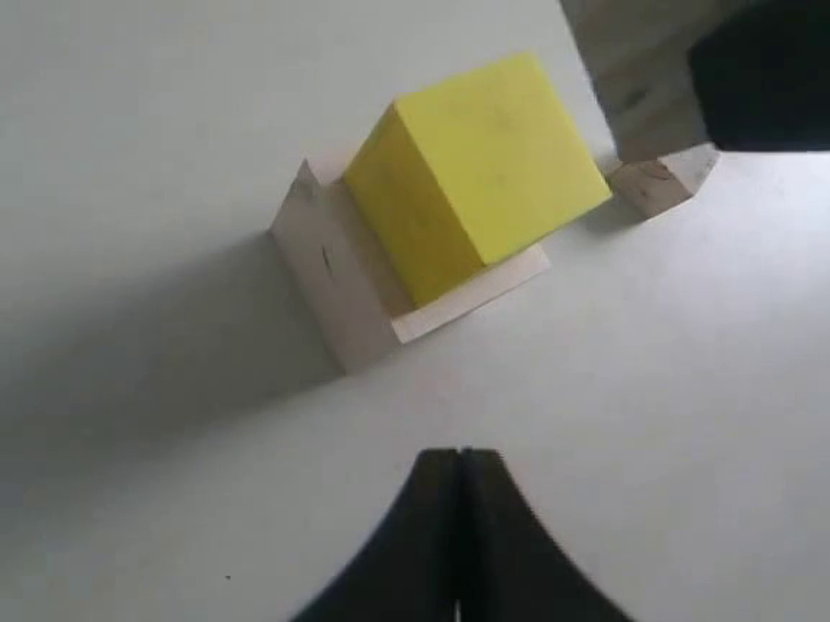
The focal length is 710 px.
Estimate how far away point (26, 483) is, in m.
0.276
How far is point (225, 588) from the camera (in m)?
0.295
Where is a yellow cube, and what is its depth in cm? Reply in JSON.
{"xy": [476, 164], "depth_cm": 22.9}
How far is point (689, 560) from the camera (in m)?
0.393
